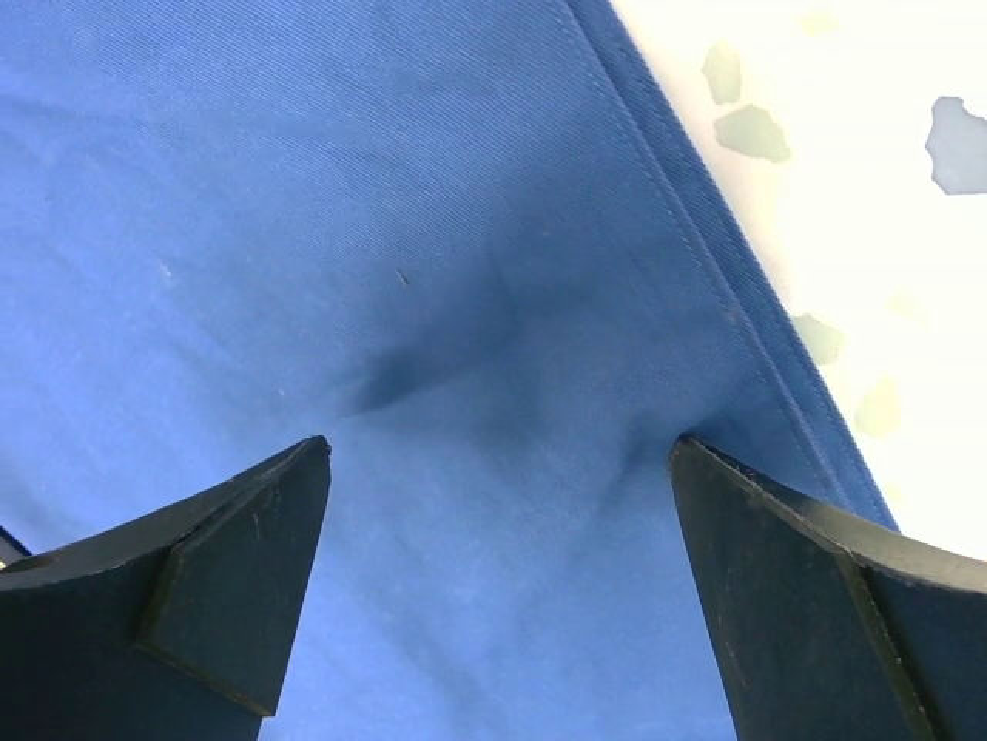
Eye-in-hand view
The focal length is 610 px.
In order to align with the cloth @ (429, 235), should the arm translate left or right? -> Left.
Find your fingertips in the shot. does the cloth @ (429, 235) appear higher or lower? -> Higher.
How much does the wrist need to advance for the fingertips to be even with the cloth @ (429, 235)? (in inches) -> Approx. 1.3 inches.
